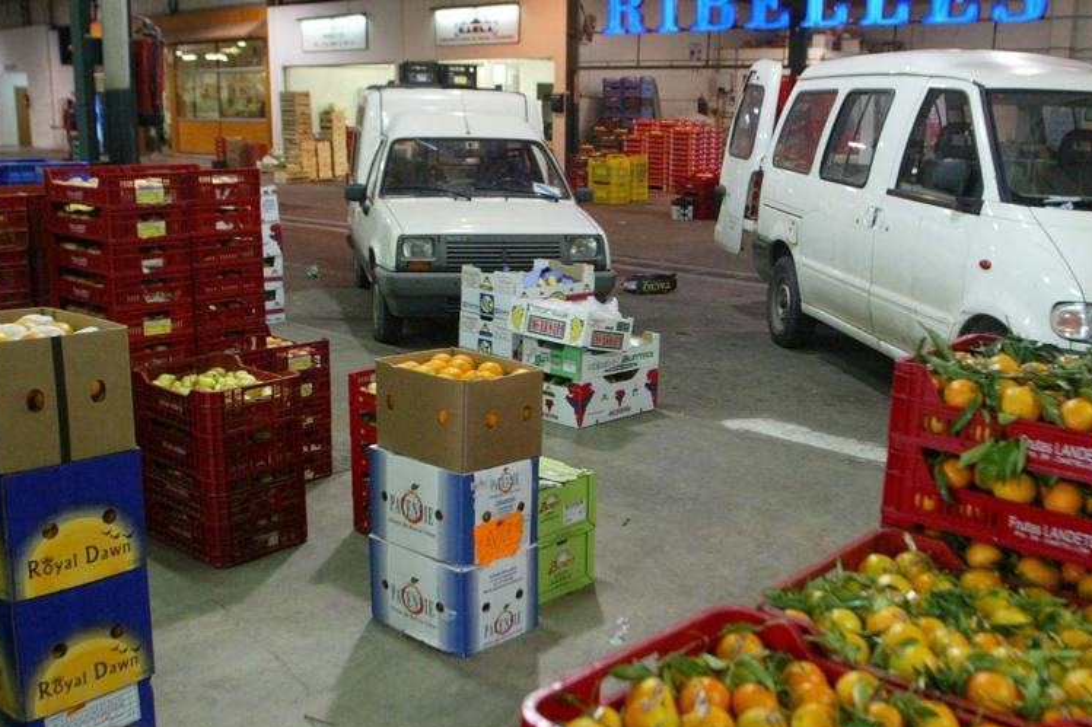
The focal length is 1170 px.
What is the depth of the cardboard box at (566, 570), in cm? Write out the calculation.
Endpoints: (591, 528), (540, 604)
Real size ≈ 37.9 cm
Size in pixels = √((591 − 540)² + (604 − 528)²) = 92 px
Distance from the camera = focal length × real size ÷ size in pixels = 1170 × 37.9 ÷ 92 = 482.0 cm
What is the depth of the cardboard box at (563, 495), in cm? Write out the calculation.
Endpoints: (550, 457), (550, 541)
Real size ≈ 34.4 cm
Size in pixels = 541 − 457 = 84 px
Distance from the camera = focal length × real size ÷ size in pixels = 1170 × 34.4 ÷ 84 = 479.1 cm
